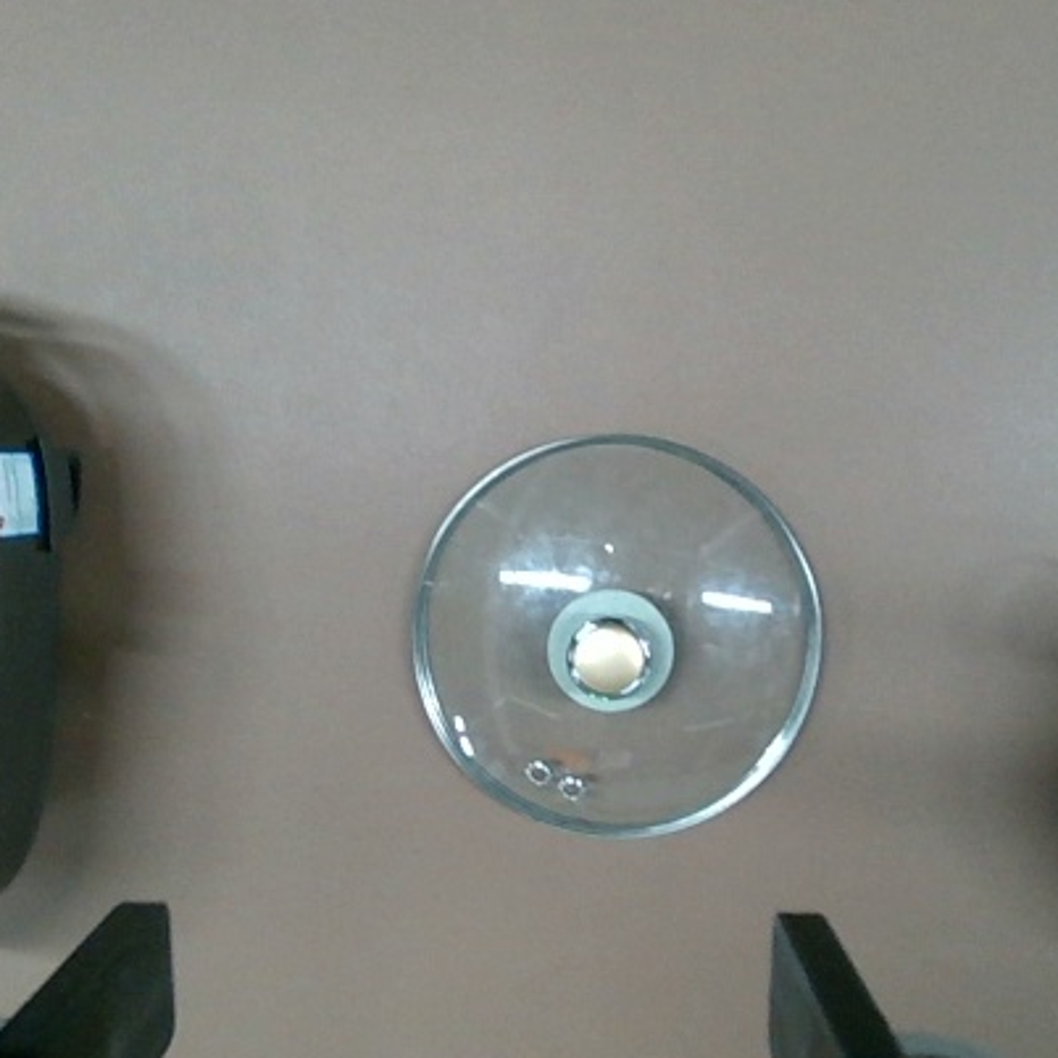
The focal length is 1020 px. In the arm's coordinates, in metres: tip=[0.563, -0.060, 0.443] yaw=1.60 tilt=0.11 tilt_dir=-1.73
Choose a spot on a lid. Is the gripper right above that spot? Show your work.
Lid: pixel (619, 609)
Where the gripper would land: (596, 648)
Offset right in the picture: about 0.012 m
Offset up in the picture: about 0.019 m
Picture right, in the arm's axes = (cos(yaw), sin(yaw)) = (cos(1.60), sin(1.60)) = (-0.029, 1.000)
Picture up, in the arm's axes = (-sin(yaw), cos(yaw)) = (-1.000, -0.029)
Move = offset right * picture right + offset up * picture up = 0.012 * (-0.029, 1.000) + 0.019 * (-1.000, -0.029) = (-0.019, 0.011) m
New position = tip + move = (0.563, -0.060) + (-0.019, 0.011) = (0.544, -0.049) m
Distance to move = sqrt((-0.019)^2 + 0.011^2) = 0.022 m
Lined up (within 0.02 m)? 0.022 >= 0.02, so no
